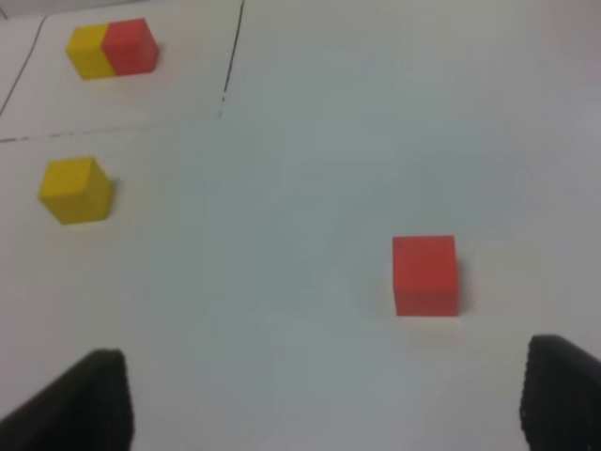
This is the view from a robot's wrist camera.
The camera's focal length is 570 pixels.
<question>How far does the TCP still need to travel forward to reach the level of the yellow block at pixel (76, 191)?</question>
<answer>340 mm</answer>
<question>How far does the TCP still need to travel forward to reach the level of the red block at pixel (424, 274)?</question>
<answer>221 mm</answer>
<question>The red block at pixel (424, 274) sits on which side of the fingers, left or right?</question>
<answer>right</answer>
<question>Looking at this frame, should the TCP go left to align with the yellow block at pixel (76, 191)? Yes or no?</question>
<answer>yes</answer>
